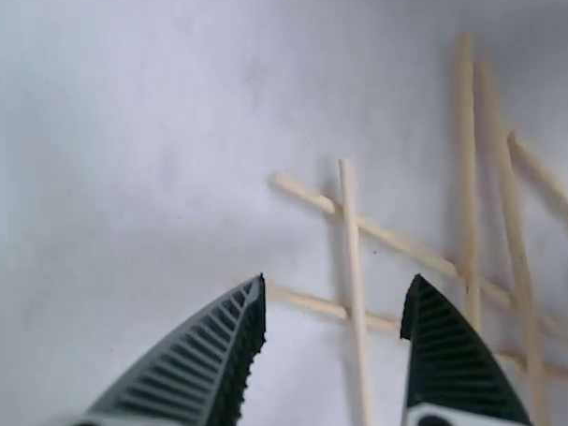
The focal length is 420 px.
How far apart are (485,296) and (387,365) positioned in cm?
4.7

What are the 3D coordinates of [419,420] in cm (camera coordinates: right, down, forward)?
(2.5, 3.8, 7.8)

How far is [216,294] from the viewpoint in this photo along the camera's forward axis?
6.89 inches

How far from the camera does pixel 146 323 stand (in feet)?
0.593

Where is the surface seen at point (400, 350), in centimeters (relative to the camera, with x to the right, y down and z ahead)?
(4.7, 5.5, 17.1)

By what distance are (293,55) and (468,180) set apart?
0.079 metres

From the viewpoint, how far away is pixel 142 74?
0.164 meters

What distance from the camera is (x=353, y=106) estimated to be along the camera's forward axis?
0.155 meters

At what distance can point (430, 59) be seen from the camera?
0.491ft

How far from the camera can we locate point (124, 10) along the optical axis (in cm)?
16.1

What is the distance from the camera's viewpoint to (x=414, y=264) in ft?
0.540

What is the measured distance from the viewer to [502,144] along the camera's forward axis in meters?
0.153

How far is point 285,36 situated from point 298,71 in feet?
0.043

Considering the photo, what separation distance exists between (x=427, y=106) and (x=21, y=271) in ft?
0.590

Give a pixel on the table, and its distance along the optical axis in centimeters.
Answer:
[132,127], 16.8 centimeters
